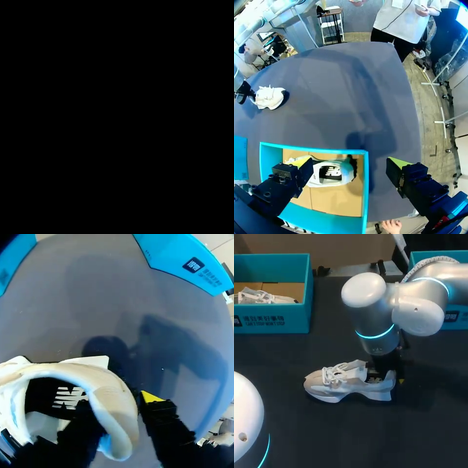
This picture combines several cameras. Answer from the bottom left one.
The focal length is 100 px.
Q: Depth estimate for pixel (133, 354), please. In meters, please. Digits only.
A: 0.163
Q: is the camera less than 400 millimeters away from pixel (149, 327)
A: yes
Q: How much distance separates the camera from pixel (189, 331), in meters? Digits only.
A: 0.194
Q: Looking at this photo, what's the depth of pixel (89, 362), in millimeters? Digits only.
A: 118
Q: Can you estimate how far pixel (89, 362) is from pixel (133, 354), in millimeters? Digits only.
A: 75
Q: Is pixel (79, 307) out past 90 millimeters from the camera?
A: yes
